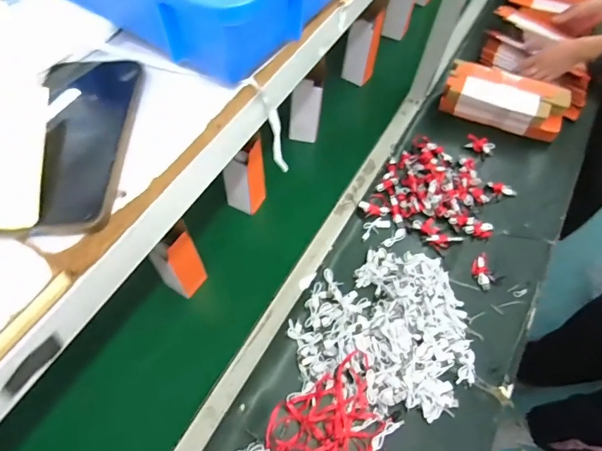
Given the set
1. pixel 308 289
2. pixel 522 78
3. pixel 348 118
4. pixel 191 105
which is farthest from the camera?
pixel 348 118

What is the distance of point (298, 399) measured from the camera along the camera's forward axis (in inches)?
27.50

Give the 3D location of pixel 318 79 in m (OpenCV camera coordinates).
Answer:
(0.037, -0.311, 0.868)

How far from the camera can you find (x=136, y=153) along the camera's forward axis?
0.287 metres

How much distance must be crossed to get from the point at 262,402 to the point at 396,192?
0.525 meters

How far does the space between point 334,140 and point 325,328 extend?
0.617m

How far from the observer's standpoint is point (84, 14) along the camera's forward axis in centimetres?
34.6

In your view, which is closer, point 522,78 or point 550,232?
point 550,232

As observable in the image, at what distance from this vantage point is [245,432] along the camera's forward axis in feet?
2.239

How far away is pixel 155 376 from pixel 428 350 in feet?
2.157

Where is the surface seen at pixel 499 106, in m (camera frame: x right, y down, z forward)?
(0.479, -0.287, 0.993)

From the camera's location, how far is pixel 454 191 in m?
0.916

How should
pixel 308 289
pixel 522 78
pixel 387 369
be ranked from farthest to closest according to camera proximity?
pixel 522 78, pixel 308 289, pixel 387 369

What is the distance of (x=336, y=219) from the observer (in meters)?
0.912

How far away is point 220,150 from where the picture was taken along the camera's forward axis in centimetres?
34.2

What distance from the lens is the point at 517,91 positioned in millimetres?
1003

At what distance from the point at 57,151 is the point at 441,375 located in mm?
696

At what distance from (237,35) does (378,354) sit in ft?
1.990

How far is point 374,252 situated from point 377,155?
267 millimetres

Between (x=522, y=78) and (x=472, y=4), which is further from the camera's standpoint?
(x=472, y=4)

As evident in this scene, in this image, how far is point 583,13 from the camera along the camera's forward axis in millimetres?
1181

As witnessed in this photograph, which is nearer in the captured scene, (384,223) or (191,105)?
(191,105)

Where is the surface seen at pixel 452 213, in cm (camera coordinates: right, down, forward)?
(33.4, -2.7, 90.9)
